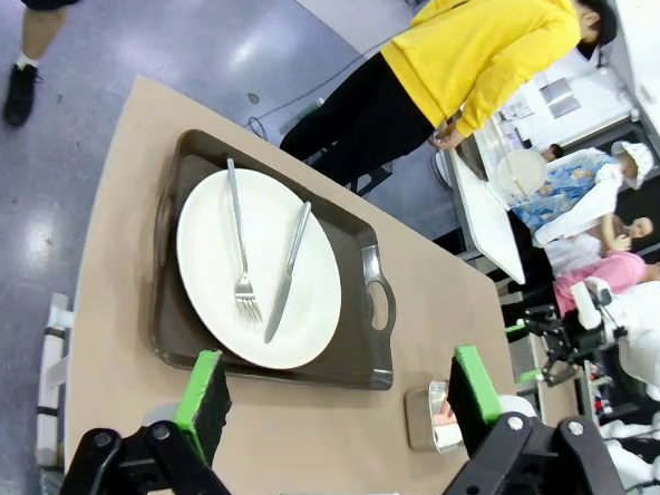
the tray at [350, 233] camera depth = 68 centimetres
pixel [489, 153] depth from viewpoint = 185 centimetres
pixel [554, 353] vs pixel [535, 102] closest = pixel [554, 353]
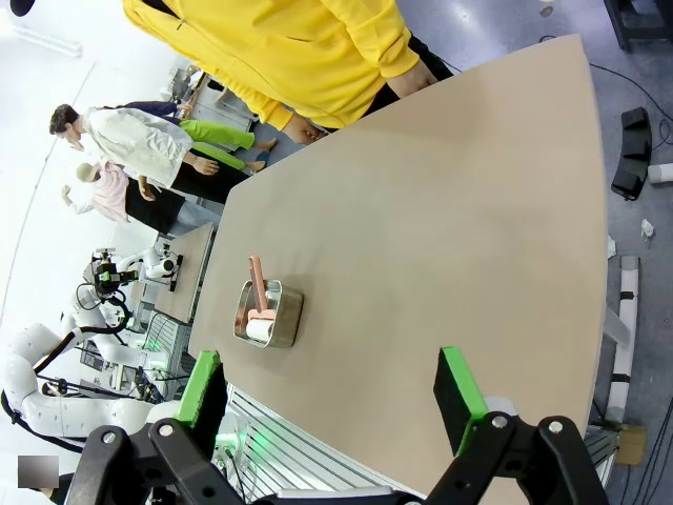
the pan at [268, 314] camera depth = 71 centimetres
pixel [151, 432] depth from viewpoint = 9 centimetres
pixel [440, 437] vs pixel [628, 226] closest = pixel [440, 437]
